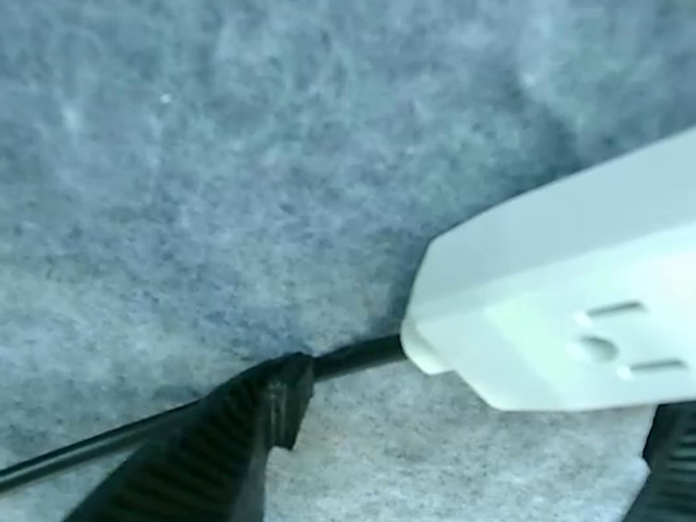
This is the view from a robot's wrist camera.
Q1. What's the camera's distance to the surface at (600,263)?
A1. About 6 cm.

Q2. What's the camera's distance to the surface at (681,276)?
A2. About 6 cm.

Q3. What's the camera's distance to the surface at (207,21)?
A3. About 7 cm.

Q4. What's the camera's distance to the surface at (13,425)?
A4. About 13 cm.

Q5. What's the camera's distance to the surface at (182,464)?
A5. About 9 cm.

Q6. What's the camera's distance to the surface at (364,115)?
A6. About 8 cm.

